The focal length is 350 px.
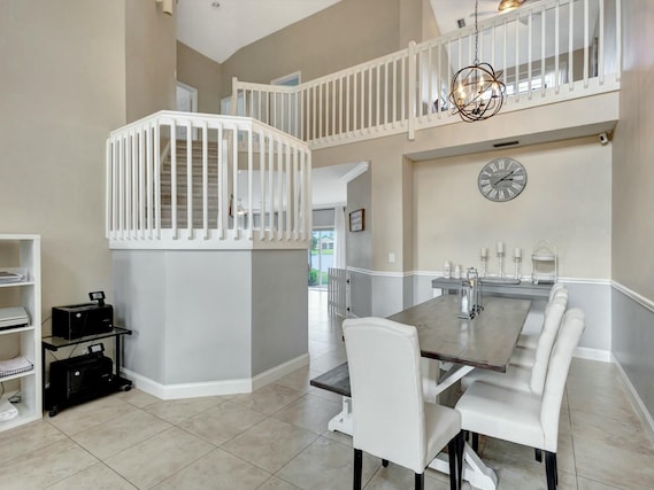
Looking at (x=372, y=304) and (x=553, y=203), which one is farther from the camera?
(x=372, y=304)

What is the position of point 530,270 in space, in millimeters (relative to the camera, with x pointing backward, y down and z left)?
(-4206, 310, -2482)

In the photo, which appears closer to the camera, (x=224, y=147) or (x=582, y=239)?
(x=224, y=147)

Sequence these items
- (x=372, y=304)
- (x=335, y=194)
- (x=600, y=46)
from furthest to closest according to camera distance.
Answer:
1. (x=335, y=194)
2. (x=372, y=304)
3. (x=600, y=46)

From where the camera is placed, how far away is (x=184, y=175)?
15.9 ft

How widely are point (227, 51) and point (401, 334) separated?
8188 mm

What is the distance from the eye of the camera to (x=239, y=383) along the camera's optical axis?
9.81 ft

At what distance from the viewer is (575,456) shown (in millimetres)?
2106

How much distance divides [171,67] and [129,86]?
1842 millimetres

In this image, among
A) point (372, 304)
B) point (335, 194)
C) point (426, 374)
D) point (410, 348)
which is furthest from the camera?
point (335, 194)

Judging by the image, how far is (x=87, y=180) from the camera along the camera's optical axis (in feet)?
10.9

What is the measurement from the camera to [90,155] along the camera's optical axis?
3340 millimetres

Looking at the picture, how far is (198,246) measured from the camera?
9.41 feet

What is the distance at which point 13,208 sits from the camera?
9.36ft

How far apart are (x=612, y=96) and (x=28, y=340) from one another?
5.51m

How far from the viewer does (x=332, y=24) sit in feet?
20.4

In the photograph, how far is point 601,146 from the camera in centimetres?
381

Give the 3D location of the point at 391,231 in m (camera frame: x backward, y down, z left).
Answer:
(-4.71, -0.19, -0.88)

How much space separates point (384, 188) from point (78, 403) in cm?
397

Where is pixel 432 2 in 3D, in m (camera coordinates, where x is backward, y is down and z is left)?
(-5.44, -3.82, -1.67)

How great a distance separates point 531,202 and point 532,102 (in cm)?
118

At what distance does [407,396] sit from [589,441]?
1747 millimetres

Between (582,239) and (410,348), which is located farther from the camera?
(582,239)
